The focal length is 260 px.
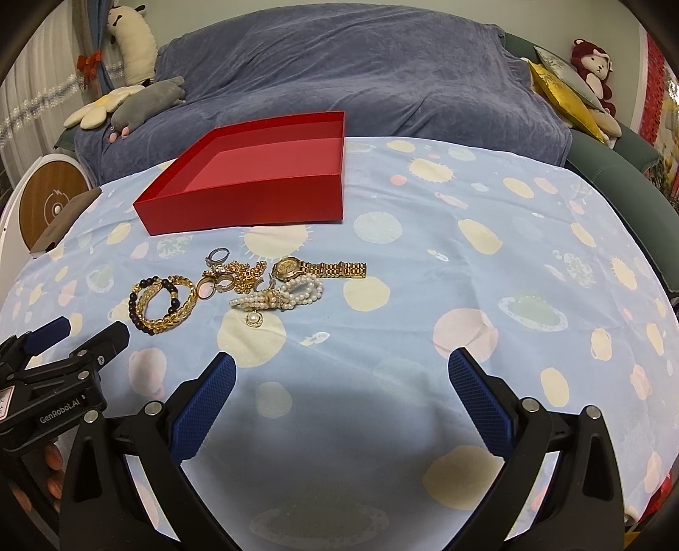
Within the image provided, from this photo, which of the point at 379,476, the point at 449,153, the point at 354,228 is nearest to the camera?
the point at 379,476

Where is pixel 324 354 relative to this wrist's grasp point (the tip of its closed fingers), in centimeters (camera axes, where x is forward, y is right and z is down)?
(3.3, -1.1, 1.4)

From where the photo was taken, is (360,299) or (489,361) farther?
(360,299)

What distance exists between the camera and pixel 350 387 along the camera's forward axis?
0.482 feet

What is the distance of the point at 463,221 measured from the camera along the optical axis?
24.4 cm

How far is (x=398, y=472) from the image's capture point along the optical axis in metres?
0.110

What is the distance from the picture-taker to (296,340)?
0.557ft

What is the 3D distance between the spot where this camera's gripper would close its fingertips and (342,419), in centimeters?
4.6

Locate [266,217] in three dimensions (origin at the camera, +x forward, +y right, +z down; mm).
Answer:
(242, -71, -56)

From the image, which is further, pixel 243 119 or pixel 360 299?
pixel 243 119

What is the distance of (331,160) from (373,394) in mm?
306

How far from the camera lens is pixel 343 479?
11.0cm

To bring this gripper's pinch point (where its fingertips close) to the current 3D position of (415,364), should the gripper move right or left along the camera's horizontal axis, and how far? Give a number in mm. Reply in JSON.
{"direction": "right", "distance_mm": 47}

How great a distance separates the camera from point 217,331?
0.174 metres

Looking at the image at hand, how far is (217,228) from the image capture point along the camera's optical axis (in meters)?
0.254

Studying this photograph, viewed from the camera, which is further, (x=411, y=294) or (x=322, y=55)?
(x=322, y=55)

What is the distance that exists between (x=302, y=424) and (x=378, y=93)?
91.3cm

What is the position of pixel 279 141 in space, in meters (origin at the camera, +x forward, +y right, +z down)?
(0.401, -0.103, -0.231)

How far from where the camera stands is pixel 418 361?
155 mm

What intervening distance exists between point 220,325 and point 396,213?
19.4cm

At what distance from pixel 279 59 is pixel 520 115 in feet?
3.448

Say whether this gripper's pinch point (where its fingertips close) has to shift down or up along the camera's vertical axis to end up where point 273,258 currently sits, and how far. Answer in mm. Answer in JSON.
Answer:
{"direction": "up", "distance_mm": 51}

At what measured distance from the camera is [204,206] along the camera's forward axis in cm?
23.0

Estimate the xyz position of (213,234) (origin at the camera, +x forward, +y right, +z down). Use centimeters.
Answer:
(24.6, -13.1, -4.2)

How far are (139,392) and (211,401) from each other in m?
0.121

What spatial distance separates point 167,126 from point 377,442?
1139mm

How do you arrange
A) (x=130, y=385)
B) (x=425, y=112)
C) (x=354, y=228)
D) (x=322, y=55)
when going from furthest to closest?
(x=322, y=55) → (x=425, y=112) → (x=354, y=228) → (x=130, y=385)
